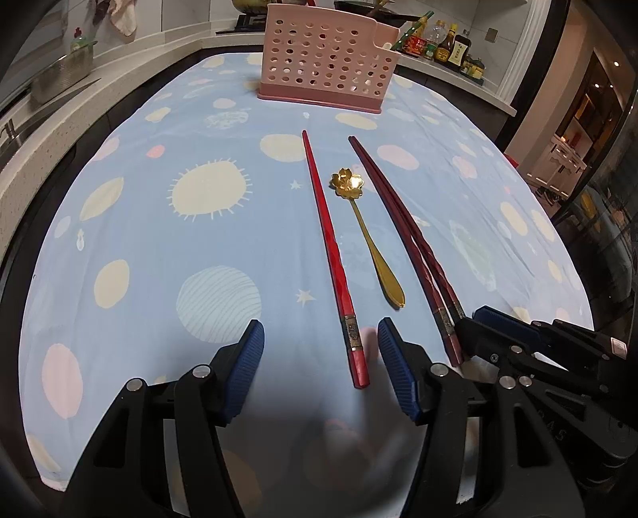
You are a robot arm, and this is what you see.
Q: how far away is the point at <253, 293> from the camera in this shot
Give it in cm.
A: 13.2
Q: Estimate depth: the pink perforated utensil caddy near <327, 64>. Give it in cm.
A: 24.4
Q: How far is the point at <227, 309> from me, looking through this camera, in cm?
A: 12.4
Q: What's the distance from my viewpoint to the single bright red chopstick near <333, 255>, in cm?
A: 15.3
Q: What's the camera's distance to the worktop near <159, 238>, in cm?
A: 13.9
Q: What distance is the gold spoon near <368, 238> from the camera at, in cm?
A: 16.8
